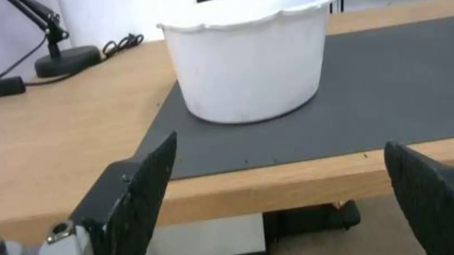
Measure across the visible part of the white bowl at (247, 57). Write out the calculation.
Real size ~ 17.6 cm
Opposite edges: (177, 73), (324, 40)
Apparent size = sqrt((324 - 177)**2 + (73 - 40)**2) = 151 px
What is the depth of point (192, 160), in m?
0.273
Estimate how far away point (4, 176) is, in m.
0.302
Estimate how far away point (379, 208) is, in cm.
132.7
